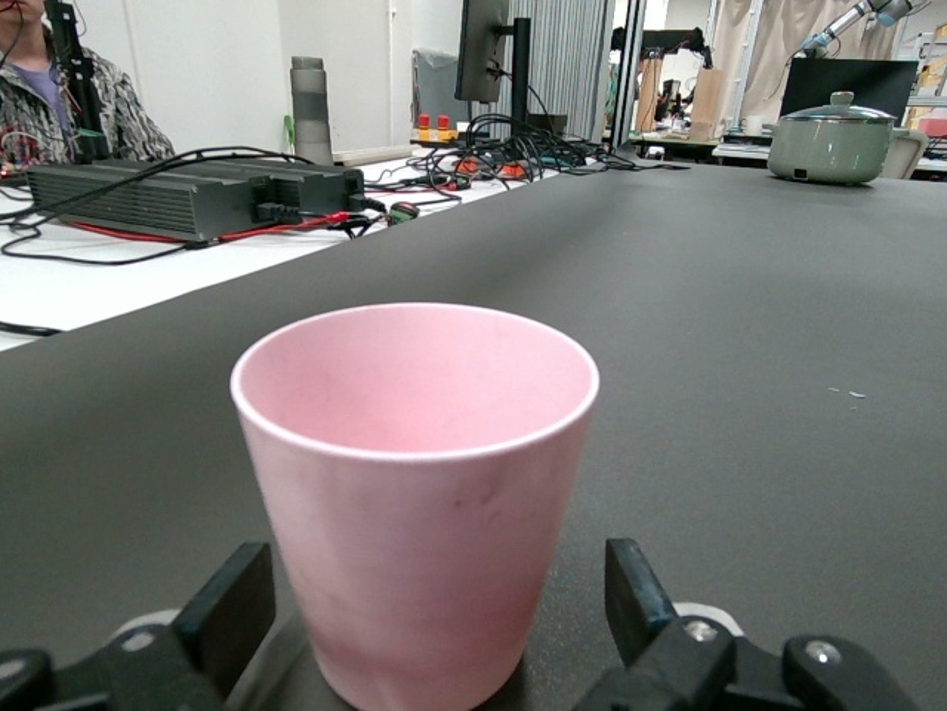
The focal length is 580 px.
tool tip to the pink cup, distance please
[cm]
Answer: about 4.4 cm
